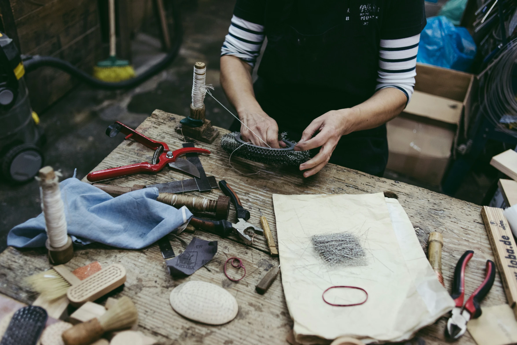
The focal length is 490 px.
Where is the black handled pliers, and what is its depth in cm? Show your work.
Pixel: (472, 301)
Edges: (455, 338), (473, 252)
Apparent size = √((473 − 455)² + (338 − 252)²) = 88 px
Actual size ≈ 13.4 cm
Depth = focal length × actual size ÷ apparent size = 490 × 13.4 ÷ 88 = 74.6 cm
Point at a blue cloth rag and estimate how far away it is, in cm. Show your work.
Pixel: (106, 218)
Edges: (12, 229), (192, 215)
Apparent size = √((192 − 12)² + (229 − 215)²) = 181 px
Actual size ≈ 29.7 cm
Depth = focal length × actual size ÷ apparent size = 490 × 29.7 ÷ 181 = 80.4 cm
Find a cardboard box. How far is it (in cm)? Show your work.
Pixel: (430, 123)
Edges: (408, 175), (453, 70)
Apparent size = √((453 − 408)² + (175 − 70)²) = 114 px
Actual size ≈ 38.6 cm
Depth = focal length × actual size ÷ apparent size = 490 × 38.6 ÷ 114 = 165.9 cm
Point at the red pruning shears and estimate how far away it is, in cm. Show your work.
Pixel: (157, 157)
Edges: (88, 173), (208, 154)
Apparent size = √((208 − 88)² + (173 − 154)²) = 121 px
Actual size ≈ 23.7 cm
Depth = focal length × actual size ÷ apparent size = 490 × 23.7 ÷ 121 = 96.0 cm
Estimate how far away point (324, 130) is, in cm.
94.6
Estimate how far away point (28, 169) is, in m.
1.539
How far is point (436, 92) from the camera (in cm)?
167.4
